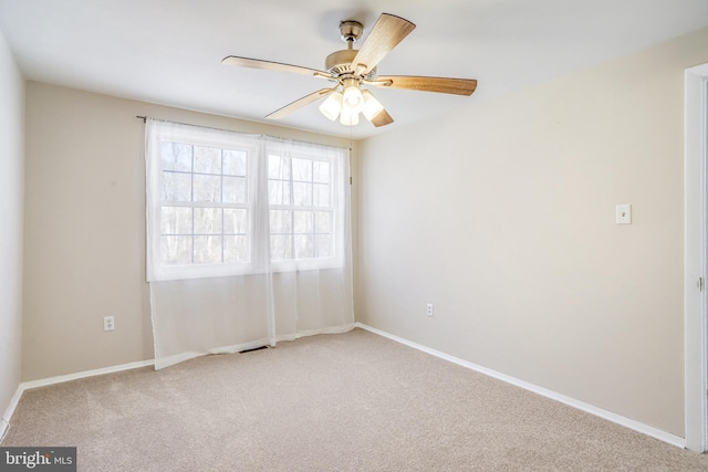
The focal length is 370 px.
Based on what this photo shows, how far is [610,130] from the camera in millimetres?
2408

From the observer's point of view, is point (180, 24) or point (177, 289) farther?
point (177, 289)

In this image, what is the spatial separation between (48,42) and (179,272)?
6.30ft

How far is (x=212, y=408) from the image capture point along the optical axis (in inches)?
99.4

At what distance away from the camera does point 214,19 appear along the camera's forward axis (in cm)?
196

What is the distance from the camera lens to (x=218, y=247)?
3.63 m

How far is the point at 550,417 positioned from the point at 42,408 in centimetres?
337

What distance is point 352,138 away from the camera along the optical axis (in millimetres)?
4590

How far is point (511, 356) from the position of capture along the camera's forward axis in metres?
2.98

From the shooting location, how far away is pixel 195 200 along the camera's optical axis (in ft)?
11.4

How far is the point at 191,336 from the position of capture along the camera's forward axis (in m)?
3.46

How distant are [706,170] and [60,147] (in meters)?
4.36

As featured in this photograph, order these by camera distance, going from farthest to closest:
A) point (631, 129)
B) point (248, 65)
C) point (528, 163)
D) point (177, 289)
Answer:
point (177, 289), point (528, 163), point (631, 129), point (248, 65)

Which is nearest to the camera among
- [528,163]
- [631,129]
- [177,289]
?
[631,129]

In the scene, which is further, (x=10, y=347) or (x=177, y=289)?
(x=177, y=289)

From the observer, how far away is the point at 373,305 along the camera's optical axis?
443cm

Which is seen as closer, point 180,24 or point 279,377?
point 180,24

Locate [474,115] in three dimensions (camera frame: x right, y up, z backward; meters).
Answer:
(1.06, 1.06, -3.25)

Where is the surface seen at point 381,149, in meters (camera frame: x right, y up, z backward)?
(0.32, 1.00, -4.29)

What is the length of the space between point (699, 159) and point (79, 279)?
4.31 m

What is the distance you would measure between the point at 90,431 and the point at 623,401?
3.30m

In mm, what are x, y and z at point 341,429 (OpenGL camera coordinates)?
(-78, -1190, -2268)

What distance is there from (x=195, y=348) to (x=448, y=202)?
2762 mm
